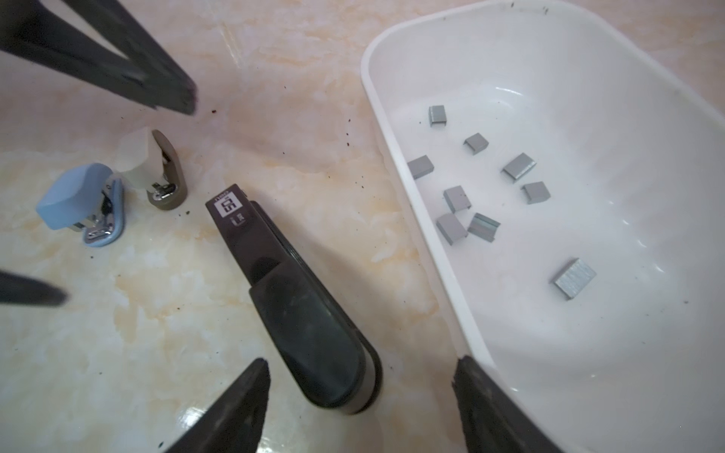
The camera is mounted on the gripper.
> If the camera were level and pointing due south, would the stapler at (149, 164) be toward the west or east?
east
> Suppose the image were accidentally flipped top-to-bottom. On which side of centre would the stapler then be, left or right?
left
